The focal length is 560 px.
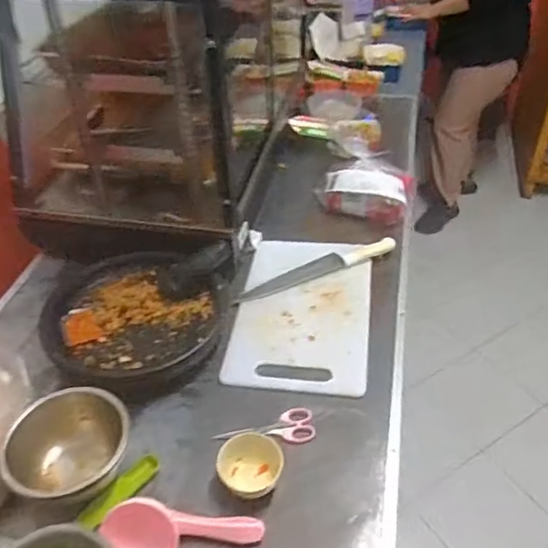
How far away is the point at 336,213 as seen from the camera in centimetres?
132.9

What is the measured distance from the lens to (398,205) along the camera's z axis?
4.082 ft

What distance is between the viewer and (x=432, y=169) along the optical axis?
8.380ft

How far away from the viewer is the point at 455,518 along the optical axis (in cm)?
168.0

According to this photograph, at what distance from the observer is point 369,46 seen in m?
2.044

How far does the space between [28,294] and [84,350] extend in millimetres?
276

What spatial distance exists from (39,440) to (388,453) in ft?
1.692

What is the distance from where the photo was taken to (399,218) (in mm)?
1250

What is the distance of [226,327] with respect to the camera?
3.361 feet

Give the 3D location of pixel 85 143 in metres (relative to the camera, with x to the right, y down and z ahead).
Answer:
(-0.367, -0.253, 1.085)

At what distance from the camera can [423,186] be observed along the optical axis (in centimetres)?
259.4

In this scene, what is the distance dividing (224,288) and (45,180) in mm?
455

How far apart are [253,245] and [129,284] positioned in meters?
0.280

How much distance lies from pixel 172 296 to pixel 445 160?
1.847m

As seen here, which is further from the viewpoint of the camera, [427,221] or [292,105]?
[427,221]

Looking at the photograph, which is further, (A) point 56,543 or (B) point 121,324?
(B) point 121,324

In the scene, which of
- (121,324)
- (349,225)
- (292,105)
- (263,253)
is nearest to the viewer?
(121,324)

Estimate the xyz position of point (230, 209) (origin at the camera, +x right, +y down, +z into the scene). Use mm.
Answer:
(-84, -124, 1069)

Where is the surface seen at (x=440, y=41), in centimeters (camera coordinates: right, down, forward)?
(72.0, -100.9, 241.4)

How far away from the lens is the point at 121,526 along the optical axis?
27.25 inches

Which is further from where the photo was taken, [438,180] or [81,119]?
[438,180]

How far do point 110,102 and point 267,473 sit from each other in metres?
0.729

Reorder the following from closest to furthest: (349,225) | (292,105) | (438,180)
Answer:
(349,225)
(292,105)
(438,180)
